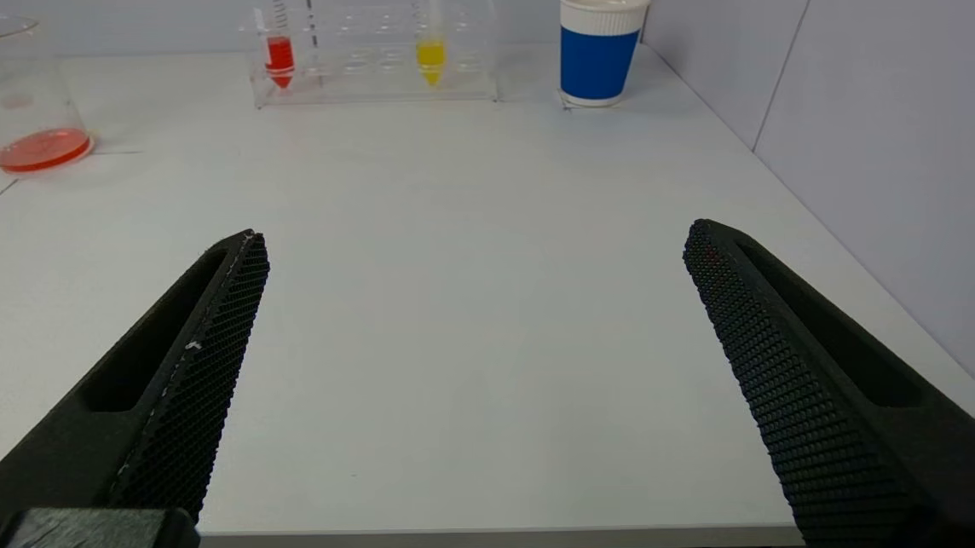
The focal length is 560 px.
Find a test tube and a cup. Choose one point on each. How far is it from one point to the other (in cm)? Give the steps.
Test tube: at (431, 52), depth ~ 51.7 cm
Cup: at (597, 35), depth ~ 47.0 cm
Offset in the image plane ~ 14.2 cm
Depth offset = 51.7 - 47.0 = 4.7 cm
Total distance = sqrt(offset in the image plane**2 + depth offset**2) = sqrt(14.2**2 + 4.7**2) = 15.0 cm
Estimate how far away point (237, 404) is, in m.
0.264
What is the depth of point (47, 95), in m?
0.437
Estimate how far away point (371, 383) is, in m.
0.272
